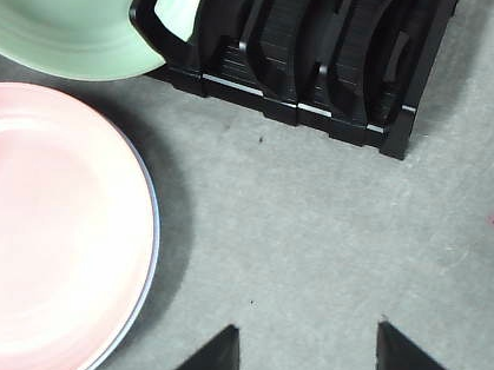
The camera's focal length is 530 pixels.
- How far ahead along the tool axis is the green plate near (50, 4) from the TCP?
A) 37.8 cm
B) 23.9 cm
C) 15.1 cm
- B
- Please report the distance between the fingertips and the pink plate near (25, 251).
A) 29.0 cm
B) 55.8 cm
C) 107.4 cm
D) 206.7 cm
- A
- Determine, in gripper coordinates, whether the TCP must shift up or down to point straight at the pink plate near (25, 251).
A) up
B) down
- B
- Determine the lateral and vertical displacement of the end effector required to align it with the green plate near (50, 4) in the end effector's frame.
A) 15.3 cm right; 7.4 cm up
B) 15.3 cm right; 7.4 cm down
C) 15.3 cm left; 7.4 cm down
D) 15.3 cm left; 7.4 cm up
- D
